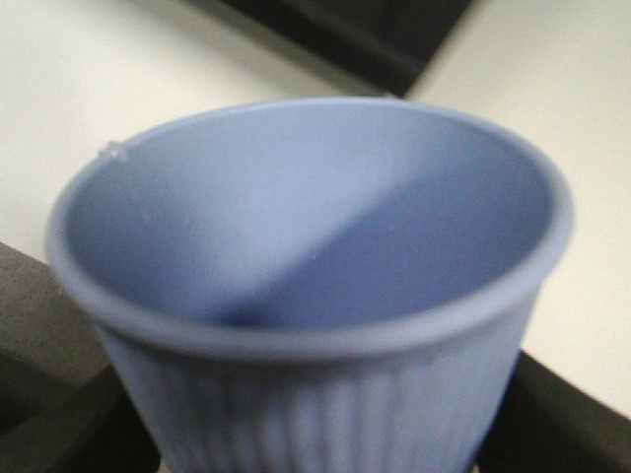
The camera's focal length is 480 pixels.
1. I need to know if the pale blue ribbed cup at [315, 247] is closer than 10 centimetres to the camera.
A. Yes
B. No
B
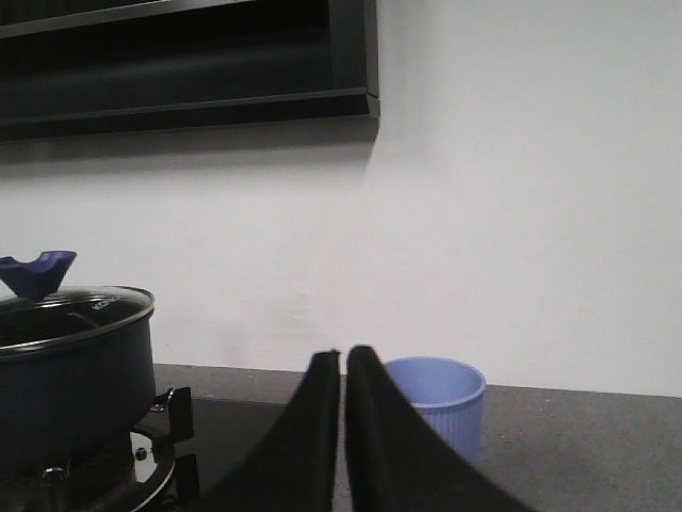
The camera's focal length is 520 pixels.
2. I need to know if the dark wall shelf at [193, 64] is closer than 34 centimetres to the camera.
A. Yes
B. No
B
